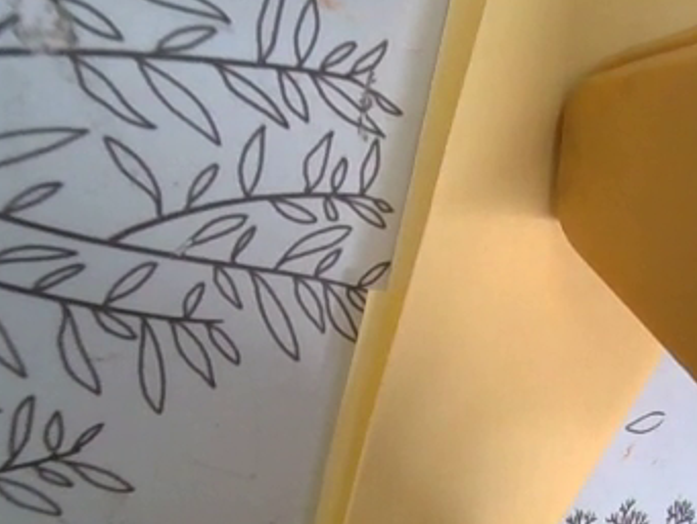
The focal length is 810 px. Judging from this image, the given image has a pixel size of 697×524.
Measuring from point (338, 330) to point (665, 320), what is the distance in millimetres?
29

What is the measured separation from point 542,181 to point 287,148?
0.028m

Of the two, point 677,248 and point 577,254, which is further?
point 577,254

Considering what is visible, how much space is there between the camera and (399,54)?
0.228 feet

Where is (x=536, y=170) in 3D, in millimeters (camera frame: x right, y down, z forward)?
(19, -9, 79)

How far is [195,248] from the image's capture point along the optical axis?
64 mm

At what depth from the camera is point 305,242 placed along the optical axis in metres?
0.069

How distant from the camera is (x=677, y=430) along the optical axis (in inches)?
4.10

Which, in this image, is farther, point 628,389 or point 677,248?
point 628,389

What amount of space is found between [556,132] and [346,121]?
2.3cm

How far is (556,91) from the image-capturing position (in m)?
0.078

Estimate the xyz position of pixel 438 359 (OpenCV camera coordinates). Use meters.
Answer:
(0.009, 0.010, 0.079)

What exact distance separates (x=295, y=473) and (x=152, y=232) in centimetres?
2.6

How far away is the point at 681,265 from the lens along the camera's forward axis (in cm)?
6.3

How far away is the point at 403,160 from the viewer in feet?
0.236

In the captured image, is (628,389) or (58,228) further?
(628,389)

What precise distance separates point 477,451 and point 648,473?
0.034 metres

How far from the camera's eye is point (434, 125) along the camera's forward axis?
0.073 metres

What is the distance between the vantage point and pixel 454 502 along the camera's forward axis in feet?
0.276

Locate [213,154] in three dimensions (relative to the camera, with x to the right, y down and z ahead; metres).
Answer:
(-0.010, -0.008, 0.063)
